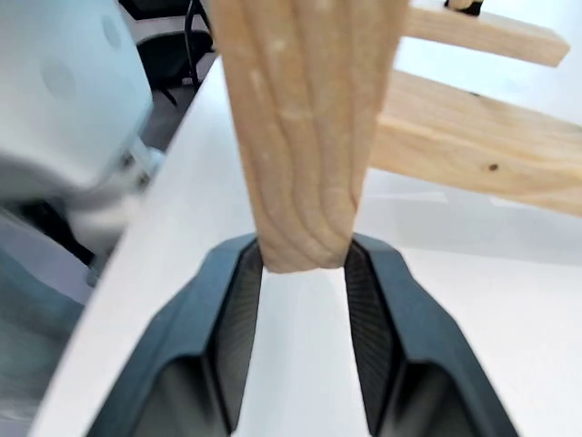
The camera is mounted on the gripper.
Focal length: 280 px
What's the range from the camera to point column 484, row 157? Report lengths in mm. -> ~118 mm
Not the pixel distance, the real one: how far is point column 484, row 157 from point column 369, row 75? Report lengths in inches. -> ~3.5 in
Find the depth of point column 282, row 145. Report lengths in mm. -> ~66 mm
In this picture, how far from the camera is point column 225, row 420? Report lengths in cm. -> ~6.4 cm
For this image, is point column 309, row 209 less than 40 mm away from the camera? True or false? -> false
